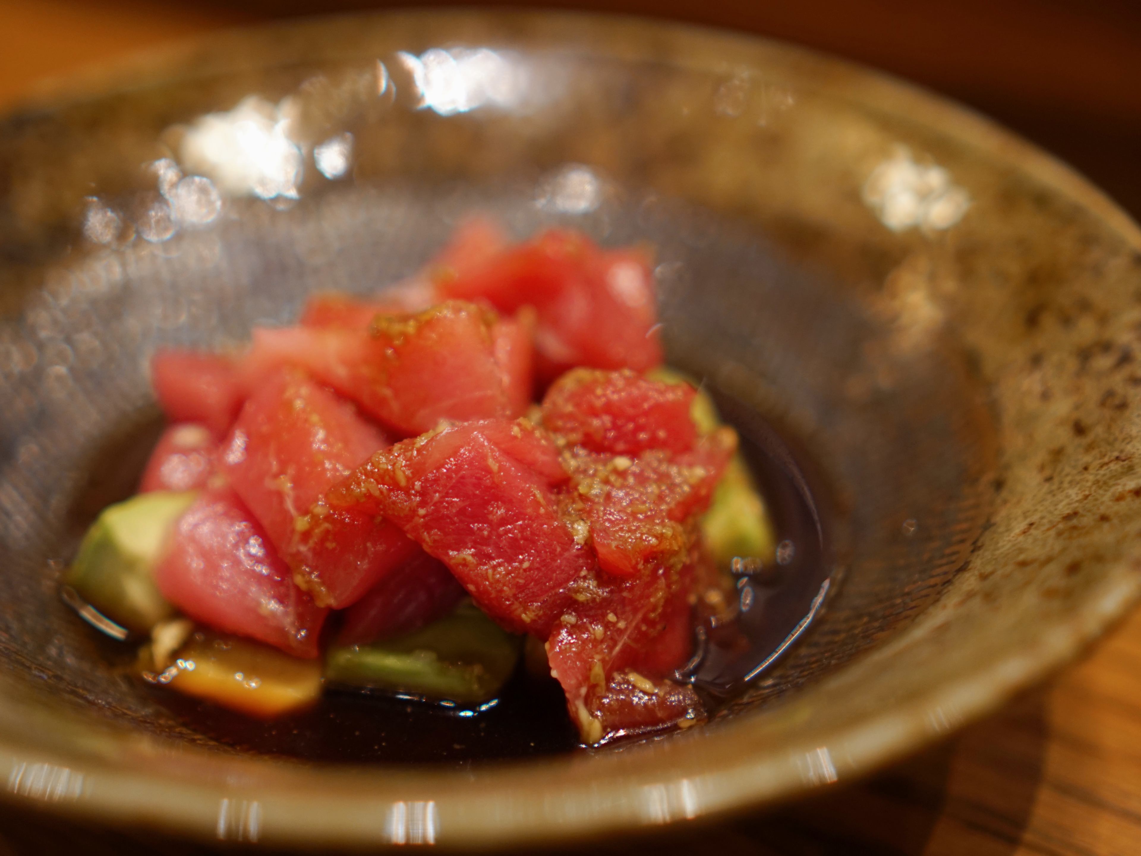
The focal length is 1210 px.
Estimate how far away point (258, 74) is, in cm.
18.6
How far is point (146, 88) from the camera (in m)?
0.18
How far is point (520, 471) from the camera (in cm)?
11.6
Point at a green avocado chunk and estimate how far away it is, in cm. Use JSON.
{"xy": [731, 493], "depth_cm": 13.9}
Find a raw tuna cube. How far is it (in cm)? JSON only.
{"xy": [400, 365], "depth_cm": 12.5}
